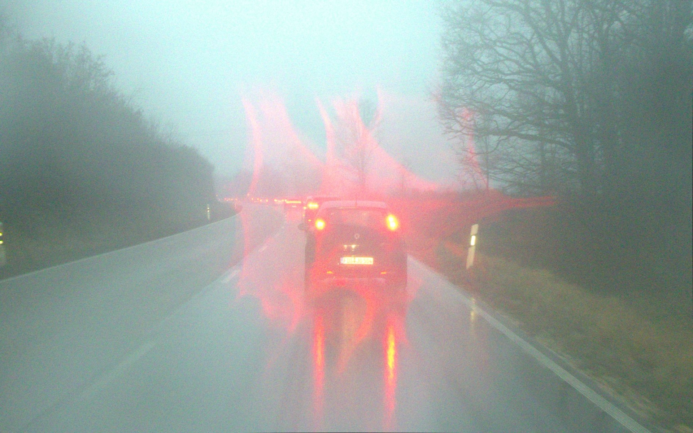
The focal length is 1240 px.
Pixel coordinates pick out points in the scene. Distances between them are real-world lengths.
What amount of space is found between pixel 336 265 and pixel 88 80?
35.2 metres

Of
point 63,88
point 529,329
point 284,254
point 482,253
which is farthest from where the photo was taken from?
point 63,88

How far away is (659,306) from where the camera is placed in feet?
139

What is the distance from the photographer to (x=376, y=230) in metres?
18.9

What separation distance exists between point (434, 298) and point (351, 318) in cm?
130

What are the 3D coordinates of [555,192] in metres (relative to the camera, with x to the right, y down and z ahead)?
(7.79, -0.71, 45.57)

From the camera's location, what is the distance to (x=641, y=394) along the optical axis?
9.66m

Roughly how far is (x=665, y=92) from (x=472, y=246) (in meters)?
31.9

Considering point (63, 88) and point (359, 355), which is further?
point (63, 88)

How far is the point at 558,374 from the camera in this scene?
10.9 meters

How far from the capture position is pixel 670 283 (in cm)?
4735

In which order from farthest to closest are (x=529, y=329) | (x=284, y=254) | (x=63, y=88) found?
(x=63, y=88) > (x=284, y=254) > (x=529, y=329)

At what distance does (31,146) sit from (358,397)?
87.4 feet

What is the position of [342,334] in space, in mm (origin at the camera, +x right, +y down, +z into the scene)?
(-30, 1864, 18914)

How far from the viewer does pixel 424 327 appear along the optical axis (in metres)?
18.7

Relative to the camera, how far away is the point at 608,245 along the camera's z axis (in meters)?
46.5

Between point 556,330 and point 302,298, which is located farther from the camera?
point 302,298

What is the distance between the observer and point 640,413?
359 inches

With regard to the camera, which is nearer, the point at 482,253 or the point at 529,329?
the point at 529,329

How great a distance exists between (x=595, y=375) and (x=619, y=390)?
81cm

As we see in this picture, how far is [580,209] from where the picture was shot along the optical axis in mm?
46626

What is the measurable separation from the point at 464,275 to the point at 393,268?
5631mm

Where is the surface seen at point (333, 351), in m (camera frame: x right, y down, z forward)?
(-0.16, 2.11, 18.86)
